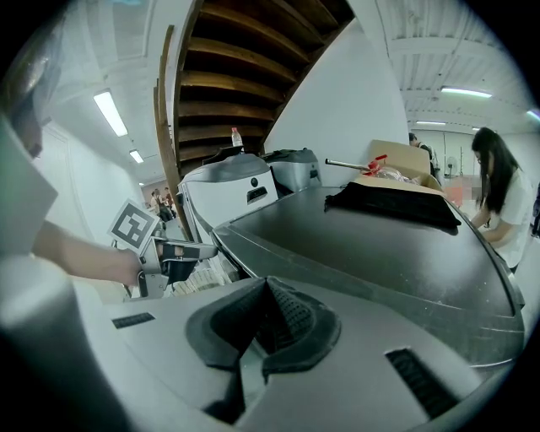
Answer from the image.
Seen from the camera, the spot at column 175, row 141 lies at a depth of 39.0 in.
The spot at column 186, row 220 has a depth from the camera of 53.3 in.
Looking through the camera, the spot at column 159, row 285 is about 6.3 in away.
Along the camera's viewing axis, the spot at column 189, row 253 is 7.8 in out.
The range from the camera to the spot at column 304, row 212 is 13.2 in.
The actual distance between the spot at column 189, row 253 and the spot at column 175, row 141 is close to 53.8 in.
Seen from the camera, of the spot at column 178, row 158 and the spot at column 196, row 175 the further one is the spot at column 178, row 158.
The real-world distance between the spot at column 196, row 175 and the spot at column 159, row 285 is approximately 22.5 in.
